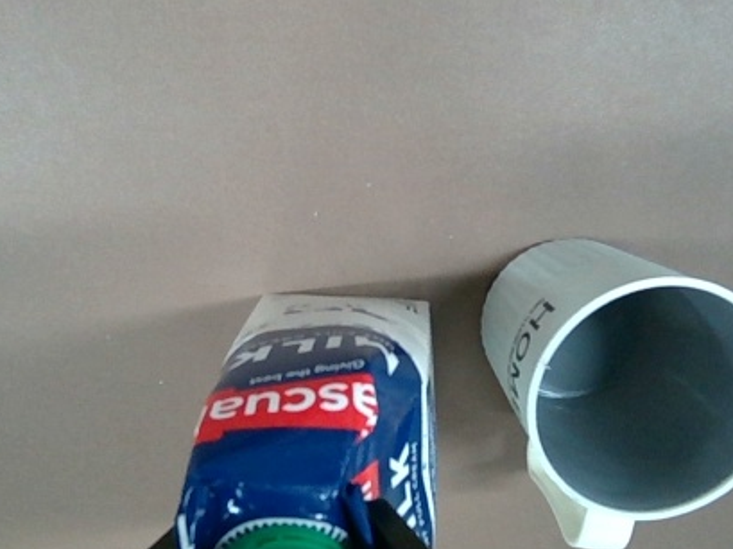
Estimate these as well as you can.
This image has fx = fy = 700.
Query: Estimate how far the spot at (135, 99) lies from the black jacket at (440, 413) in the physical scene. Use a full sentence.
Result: There isn't a black jacket in this view.
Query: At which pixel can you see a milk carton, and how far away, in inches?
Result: (309, 481), 5.2 inches
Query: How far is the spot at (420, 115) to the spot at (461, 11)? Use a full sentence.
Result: The real-world distance between the spot at (420, 115) and the spot at (461, 11) is approximately 1.8 inches.
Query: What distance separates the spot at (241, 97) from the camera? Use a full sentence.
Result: Seen from the camera, the spot at (241, 97) lies at a depth of 11.5 inches.
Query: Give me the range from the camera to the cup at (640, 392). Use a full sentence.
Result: Looking through the camera, the cup at (640, 392) is about 11.6 inches away.
